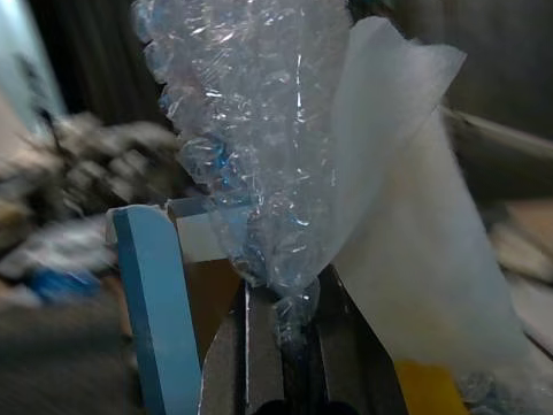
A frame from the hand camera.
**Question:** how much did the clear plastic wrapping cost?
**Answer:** i can't tell what it cost from a photo.

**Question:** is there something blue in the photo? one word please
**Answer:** yes

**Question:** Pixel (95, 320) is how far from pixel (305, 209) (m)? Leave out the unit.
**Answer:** 0.321

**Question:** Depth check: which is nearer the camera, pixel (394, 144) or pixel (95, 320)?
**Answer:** pixel (394, 144)

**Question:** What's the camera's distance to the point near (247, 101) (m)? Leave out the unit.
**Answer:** 0.096

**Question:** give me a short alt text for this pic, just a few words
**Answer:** gripper holding clear crinkly plastic packaging

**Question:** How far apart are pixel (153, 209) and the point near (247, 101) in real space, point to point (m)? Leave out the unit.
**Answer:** 0.039

